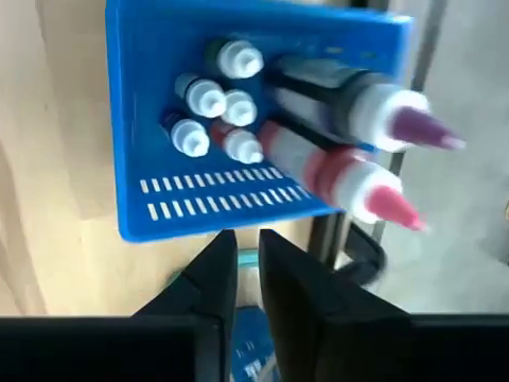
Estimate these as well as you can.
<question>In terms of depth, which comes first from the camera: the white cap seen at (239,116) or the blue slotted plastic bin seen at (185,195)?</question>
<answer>the white cap</answer>
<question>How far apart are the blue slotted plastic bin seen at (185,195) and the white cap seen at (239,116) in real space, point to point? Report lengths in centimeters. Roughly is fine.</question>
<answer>approx. 6 cm</answer>
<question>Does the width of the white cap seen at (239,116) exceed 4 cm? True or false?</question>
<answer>false</answer>
